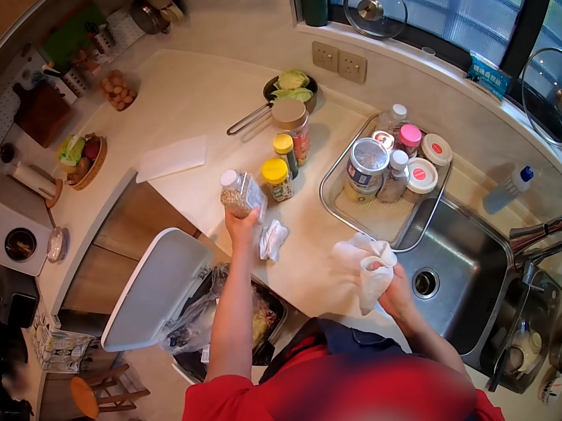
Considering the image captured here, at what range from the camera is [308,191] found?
2.090 ft

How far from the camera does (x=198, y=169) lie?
0.718m

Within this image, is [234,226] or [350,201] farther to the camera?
[350,201]

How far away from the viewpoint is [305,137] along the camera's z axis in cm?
58.9

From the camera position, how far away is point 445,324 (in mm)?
604

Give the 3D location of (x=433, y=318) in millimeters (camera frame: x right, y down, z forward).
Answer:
(516, 367, 643)

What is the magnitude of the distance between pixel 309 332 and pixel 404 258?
0.453 meters

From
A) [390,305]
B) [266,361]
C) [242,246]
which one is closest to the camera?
[390,305]

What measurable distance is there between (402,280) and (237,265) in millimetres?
324

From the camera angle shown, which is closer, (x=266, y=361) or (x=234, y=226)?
(x=234, y=226)

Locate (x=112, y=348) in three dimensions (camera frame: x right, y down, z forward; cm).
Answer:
(-41.0, 33.6, 41.0)

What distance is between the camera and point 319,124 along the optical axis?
727mm

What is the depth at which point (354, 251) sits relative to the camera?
0.409 metres

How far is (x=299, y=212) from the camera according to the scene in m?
0.621

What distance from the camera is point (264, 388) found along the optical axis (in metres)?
0.223

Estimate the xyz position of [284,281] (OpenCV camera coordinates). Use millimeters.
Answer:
(9, 170, 560)

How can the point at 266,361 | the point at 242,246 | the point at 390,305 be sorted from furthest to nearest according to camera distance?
the point at 266,361
the point at 242,246
the point at 390,305

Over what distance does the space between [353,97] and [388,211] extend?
0.370 meters

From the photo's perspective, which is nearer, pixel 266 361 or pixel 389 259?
pixel 389 259

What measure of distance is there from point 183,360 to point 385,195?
741mm

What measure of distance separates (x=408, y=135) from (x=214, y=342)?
0.602 m

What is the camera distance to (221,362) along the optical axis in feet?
1.094

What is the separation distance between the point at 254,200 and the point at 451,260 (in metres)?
0.717
